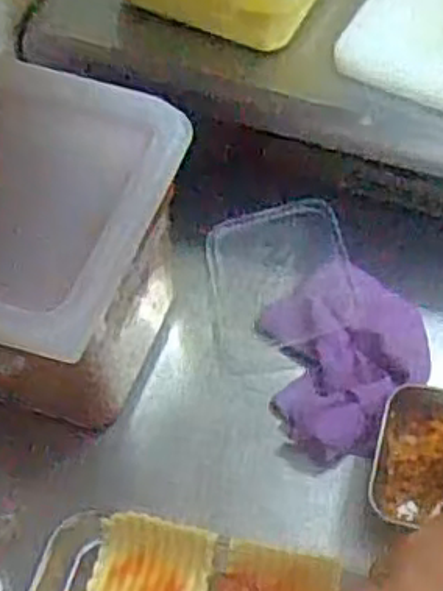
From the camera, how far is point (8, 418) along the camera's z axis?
0.636 m

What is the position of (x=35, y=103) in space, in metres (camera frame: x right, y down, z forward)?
(-0.114, -0.118, 0.577)

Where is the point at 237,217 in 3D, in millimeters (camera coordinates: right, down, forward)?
(14, -61, 714)

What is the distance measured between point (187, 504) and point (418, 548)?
0.229 m

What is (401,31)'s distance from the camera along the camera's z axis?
651 mm

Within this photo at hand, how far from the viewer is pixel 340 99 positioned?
652mm

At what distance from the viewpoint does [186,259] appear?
713mm

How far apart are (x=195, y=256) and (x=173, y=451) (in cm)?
16.0

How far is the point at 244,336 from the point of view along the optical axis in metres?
0.685

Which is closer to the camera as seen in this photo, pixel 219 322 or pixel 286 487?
pixel 286 487

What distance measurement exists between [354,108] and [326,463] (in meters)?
0.260

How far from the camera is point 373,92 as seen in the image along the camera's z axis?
0.646m

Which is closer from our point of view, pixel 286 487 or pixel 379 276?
pixel 286 487

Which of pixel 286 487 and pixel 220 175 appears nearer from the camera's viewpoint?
pixel 286 487

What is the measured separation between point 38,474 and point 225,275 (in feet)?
0.679

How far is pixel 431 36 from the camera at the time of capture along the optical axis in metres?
0.650

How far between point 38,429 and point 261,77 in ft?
0.986

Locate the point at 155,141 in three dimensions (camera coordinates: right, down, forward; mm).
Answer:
(-40, -95, 568)

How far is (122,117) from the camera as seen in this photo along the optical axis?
0.571 m

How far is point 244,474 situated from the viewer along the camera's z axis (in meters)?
0.635

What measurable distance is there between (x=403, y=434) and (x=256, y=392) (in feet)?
0.384
